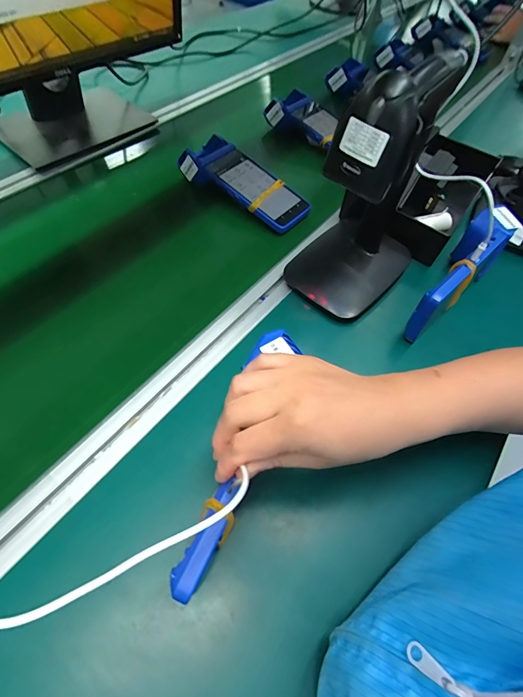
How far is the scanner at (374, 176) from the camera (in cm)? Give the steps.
Edge pixels: (438, 52), (340, 320)
Physical size ≈ 32.1 cm
Apparent size = √((438 − 340)² + (320 − 52)²) = 285 px
Focal length ≈ 350 px
Depth = focal length × physical size ÷ apparent size = 350 × 32.1 ÷ 285 = 39.4 cm
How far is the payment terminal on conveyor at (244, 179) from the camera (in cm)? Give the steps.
Edge pixels: (186, 149), (304, 218)
Physical size ≈ 21.5 cm
Apparent size = √((304 − 186)² + (218 − 149)²) = 137 px
Depth = focal length × physical size ÷ apparent size = 350 × 21.5 ÷ 137 = 54.9 cm
